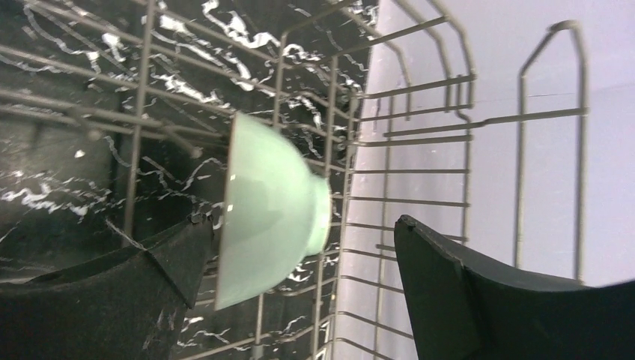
1. Which lies at the greater depth: point (63,34) or point (374,87)? Tell me briefly.
Of point (63,34) and point (374,87), the one with the larger depth is point (374,87).
2. Which lies at the greater depth: point (120,109) or point (421,341)? Tell me briefly.
Of point (120,109) and point (421,341), the one with the larger depth is point (120,109).
3. Which lies at the greater depth: point (128,52) or point (311,296)? Tell me briefly.
Of point (128,52) and point (311,296), the one with the larger depth is point (311,296).
4. Report the depth value at point (425,227). Tell me briefly.
In this image, the depth of point (425,227) is roughly 4.9 in.
